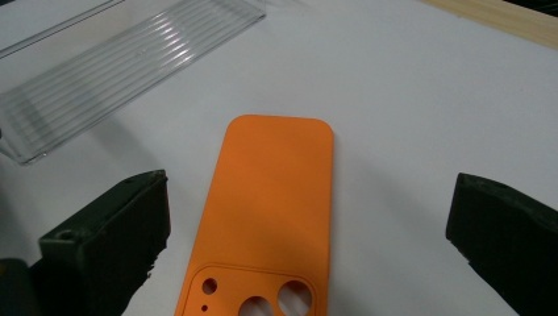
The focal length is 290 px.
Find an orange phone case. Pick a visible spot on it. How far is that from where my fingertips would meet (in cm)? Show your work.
Where the fingertips would meet: at (301, 174), depth ≈ 11.2 cm
Orange phone case: at (262, 240), depth ≈ 15.8 cm
Ahead = object depth - fingertip depth = 15.8 - 11.2 = 4.6 cm
Right of the fingertips ≈ -1.8 cm
Down from the fingertips ≈ 3.9 cm
Distance = √(ahead² + right² + down²) = √(4.6² + (-1.8)² + 3.9²) = 6.3 cm
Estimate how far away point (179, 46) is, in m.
0.28
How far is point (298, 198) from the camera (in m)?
0.17
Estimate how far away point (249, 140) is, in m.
0.20
